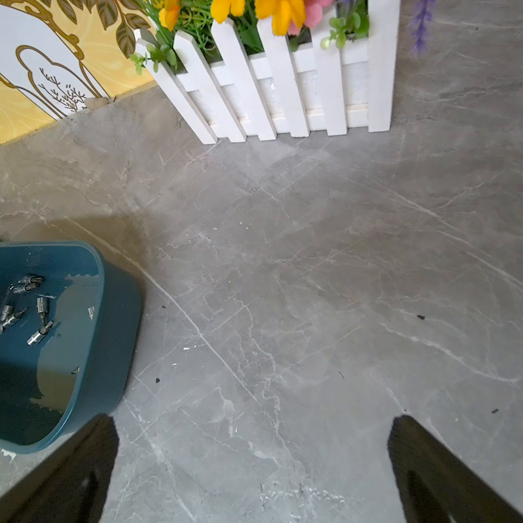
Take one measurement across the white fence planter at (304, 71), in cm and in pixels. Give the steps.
True size ≈ 20.1 cm
Edges: (159, 84), (395, 63)
Size in pixels = √((395 - 159)² + (84 - 63)²) = 237 px
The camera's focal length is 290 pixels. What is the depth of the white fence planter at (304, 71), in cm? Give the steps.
Distance = focal length × true size / size in pixels = 290 × 20.1 / 237 = 24.6 cm
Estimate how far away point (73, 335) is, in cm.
32.9
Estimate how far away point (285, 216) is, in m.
0.285
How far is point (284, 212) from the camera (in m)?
0.287
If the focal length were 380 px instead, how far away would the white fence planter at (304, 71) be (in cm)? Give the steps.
Distance = focal length × true size / size in pixels = 380 × 20.1 / 237 = 32.2 cm
